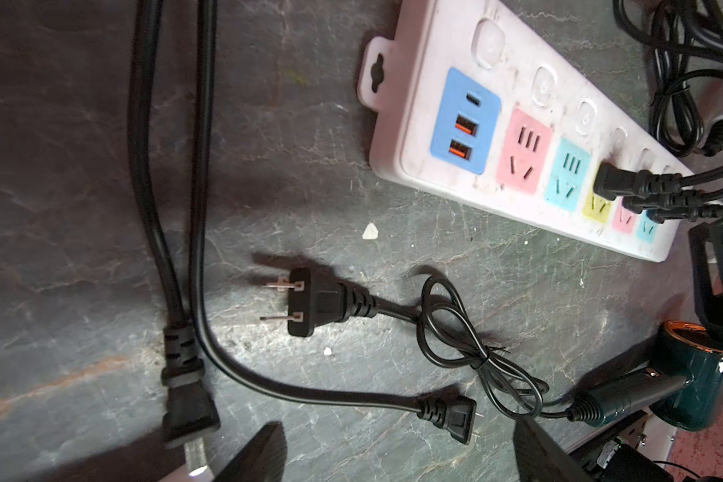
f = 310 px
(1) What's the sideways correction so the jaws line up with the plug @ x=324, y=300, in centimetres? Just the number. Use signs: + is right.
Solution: -3.3
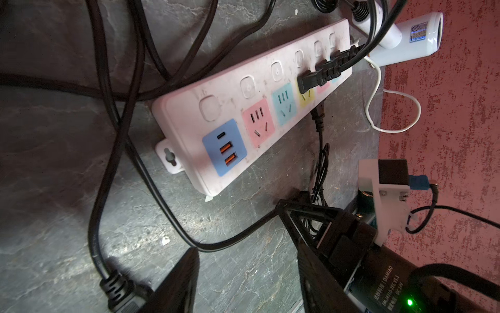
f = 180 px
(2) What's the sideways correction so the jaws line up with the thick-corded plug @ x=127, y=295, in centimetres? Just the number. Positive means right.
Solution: -8.3
